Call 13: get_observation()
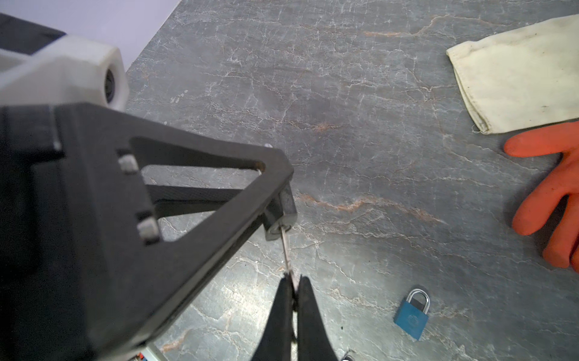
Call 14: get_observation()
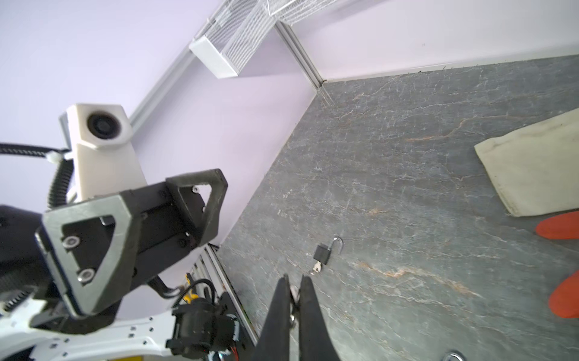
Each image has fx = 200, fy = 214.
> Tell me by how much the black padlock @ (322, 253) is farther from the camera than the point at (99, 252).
30.3 centimeters
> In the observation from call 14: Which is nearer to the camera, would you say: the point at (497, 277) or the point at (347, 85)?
the point at (497, 277)
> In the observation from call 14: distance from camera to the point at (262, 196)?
68.0 centimeters
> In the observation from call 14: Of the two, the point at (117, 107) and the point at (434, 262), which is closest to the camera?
the point at (117, 107)
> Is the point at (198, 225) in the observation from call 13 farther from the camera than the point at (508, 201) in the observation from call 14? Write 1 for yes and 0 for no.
0
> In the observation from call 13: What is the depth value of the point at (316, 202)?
26.6 centimeters
